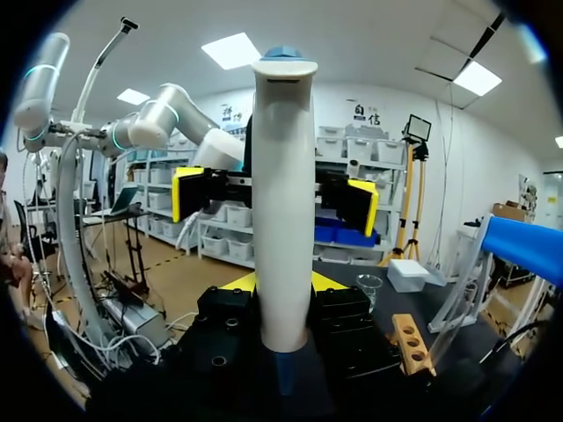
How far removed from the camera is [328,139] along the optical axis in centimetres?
182.3

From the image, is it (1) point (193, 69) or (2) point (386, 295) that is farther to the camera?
(1) point (193, 69)

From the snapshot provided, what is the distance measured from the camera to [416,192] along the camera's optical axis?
6.389 ft

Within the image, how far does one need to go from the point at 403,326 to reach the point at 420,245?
2444 mm

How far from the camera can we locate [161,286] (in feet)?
4.723

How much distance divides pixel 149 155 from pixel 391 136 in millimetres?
3799

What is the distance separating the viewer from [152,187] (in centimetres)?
287.1

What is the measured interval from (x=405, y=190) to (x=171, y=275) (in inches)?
102.35

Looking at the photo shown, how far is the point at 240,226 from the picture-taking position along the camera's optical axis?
6.788 ft

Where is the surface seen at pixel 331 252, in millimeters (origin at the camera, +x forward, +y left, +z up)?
(2053, -530, -548)

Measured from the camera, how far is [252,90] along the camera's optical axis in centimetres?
248.5

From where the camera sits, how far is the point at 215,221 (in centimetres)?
222.9

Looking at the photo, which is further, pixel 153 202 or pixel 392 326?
pixel 153 202

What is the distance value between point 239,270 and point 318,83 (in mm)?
2735

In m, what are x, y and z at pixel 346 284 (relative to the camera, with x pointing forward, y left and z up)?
(0.516, -0.188, -0.245)

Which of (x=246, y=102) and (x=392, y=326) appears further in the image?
(x=246, y=102)

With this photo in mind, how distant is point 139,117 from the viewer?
0.342 m
